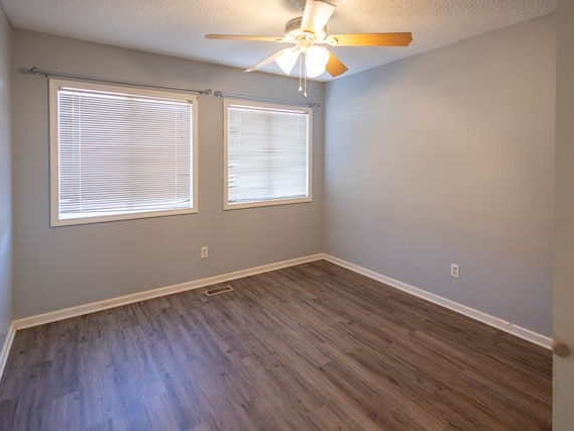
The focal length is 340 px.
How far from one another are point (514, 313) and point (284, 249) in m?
2.53

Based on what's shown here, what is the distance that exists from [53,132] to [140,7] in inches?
51.6

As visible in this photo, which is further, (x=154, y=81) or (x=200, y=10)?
(x=154, y=81)

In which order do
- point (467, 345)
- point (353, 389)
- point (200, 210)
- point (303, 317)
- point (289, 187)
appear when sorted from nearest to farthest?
1. point (353, 389)
2. point (467, 345)
3. point (303, 317)
4. point (200, 210)
5. point (289, 187)

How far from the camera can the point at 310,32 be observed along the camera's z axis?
2.06 meters

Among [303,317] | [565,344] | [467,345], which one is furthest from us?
[303,317]

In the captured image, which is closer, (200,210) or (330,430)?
(330,430)

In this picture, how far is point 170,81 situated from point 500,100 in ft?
9.81

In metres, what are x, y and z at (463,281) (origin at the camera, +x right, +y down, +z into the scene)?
(1.62, 0.60, 3.12)

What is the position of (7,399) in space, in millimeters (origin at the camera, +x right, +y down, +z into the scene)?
(-1642, 1079, 1947)

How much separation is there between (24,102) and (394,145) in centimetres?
343

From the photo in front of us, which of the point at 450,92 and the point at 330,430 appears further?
the point at 450,92

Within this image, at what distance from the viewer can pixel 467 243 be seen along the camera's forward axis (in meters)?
3.07

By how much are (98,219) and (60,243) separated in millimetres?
365

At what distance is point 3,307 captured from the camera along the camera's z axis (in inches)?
94.2

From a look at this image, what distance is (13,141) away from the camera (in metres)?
2.65

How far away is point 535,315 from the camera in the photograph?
2648mm

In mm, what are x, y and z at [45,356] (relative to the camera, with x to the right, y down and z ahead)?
(-1732, 1014, 2385)

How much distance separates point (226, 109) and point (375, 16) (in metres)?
1.87

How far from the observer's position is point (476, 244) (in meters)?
3.01

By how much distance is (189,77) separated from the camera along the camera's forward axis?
3.47m

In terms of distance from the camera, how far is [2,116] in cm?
228

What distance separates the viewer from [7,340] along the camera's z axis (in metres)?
2.48
